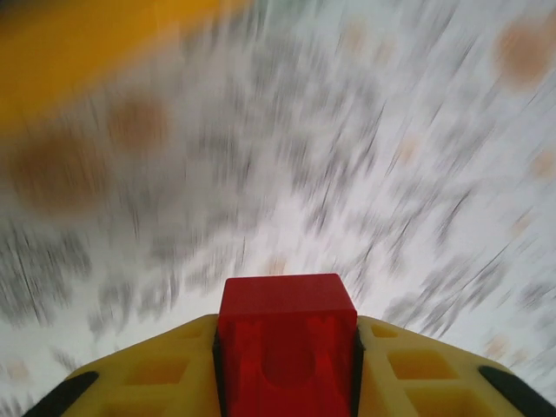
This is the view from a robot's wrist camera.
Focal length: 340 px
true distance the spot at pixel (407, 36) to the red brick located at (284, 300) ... 17.1 cm
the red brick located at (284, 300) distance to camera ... 8.0 cm
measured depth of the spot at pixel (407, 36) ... 18.4 cm
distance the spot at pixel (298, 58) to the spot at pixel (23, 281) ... 17.0 cm
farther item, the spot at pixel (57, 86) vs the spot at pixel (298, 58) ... The spot at pixel (298, 58)
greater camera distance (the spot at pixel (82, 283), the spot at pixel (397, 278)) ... The spot at pixel (397, 278)
